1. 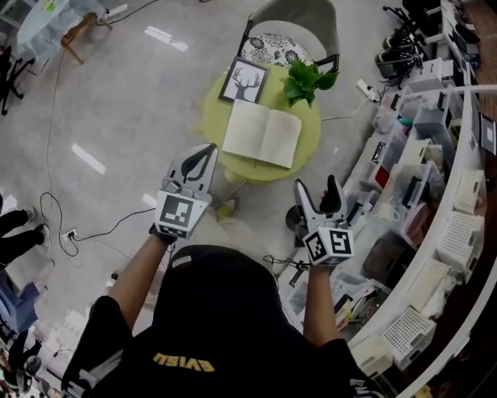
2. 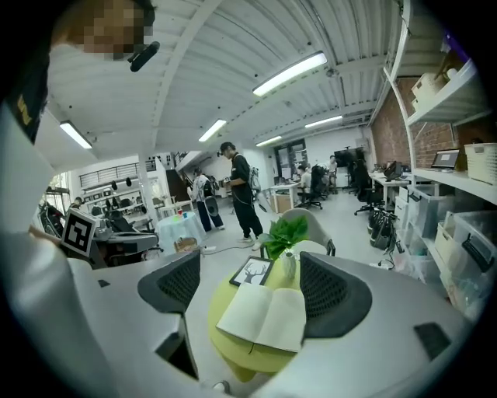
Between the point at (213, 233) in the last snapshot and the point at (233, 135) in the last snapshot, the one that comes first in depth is the point at (213, 233) in the last snapshot.
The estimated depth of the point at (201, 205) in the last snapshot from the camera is 2.74 metres.
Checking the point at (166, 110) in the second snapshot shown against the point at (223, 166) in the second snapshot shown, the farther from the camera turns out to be the point at (223, 166) in the second snapshot shown.
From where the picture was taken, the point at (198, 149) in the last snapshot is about 4.50 metres away.
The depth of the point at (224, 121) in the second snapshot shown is 2.43 metres.
